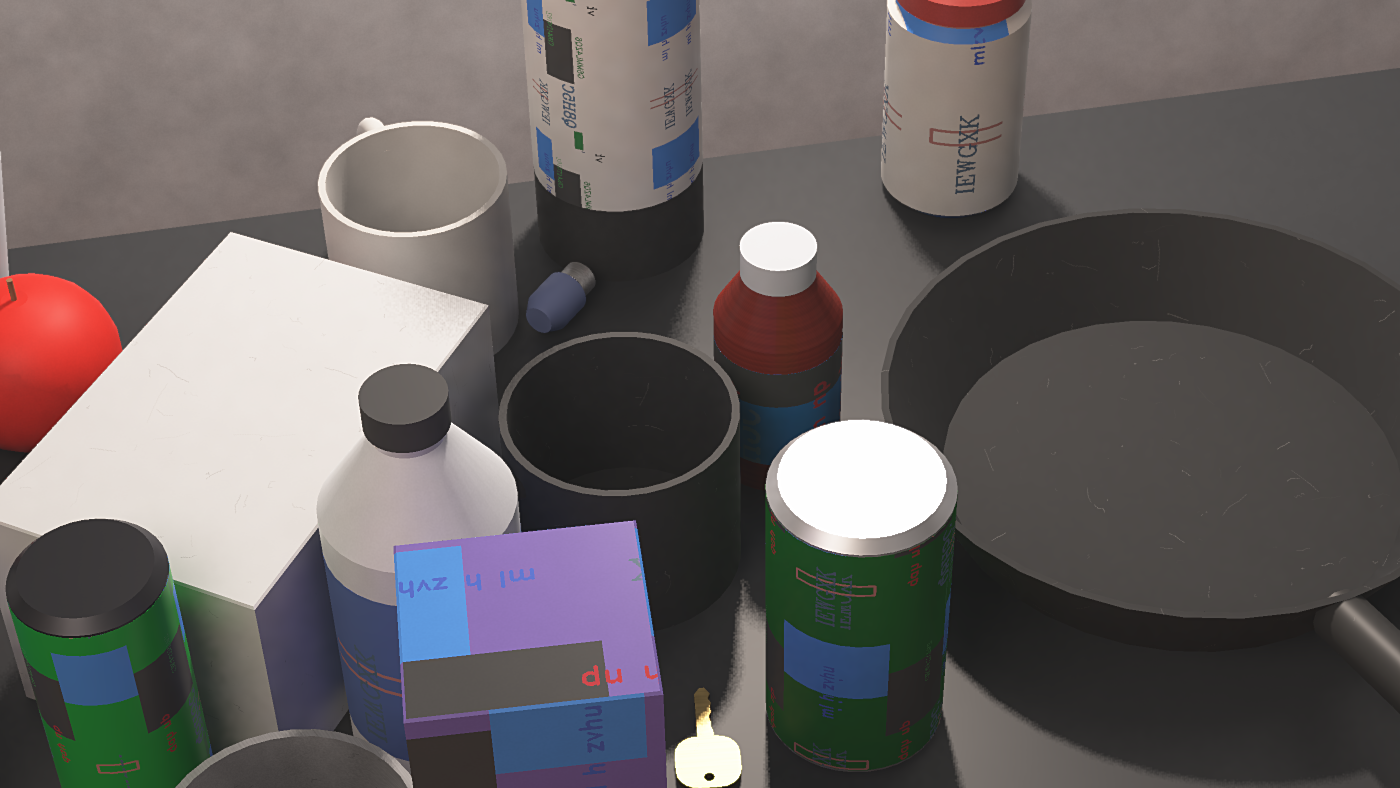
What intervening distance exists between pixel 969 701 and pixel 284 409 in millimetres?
278

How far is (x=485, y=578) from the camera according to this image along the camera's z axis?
74.7cm

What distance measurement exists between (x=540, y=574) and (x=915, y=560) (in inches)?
6.69

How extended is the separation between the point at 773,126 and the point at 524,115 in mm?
162

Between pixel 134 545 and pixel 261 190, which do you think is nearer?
pixel 134 545

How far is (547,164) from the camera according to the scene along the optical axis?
1125 millimetres

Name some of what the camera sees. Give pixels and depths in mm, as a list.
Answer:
- plug (560, 298): 1115 mm
- can (857, 593): 873 mm

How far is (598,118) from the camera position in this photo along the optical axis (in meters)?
1.09

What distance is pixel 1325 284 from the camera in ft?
3.58

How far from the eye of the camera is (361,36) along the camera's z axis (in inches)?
60.63

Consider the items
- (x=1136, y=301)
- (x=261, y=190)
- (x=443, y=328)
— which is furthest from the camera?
(x=261, y=190)

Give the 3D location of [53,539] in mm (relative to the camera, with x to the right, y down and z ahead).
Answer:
(-214, 48, 850)

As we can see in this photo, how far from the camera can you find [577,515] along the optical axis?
954 mm

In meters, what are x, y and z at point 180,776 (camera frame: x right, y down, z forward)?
(-0.179, 0.132, 0.886)

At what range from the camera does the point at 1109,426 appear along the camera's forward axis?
107.0cm

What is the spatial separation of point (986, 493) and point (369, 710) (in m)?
0.27

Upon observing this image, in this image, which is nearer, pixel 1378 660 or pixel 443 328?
pixel 1378 660

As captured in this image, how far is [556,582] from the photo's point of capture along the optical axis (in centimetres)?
74.6
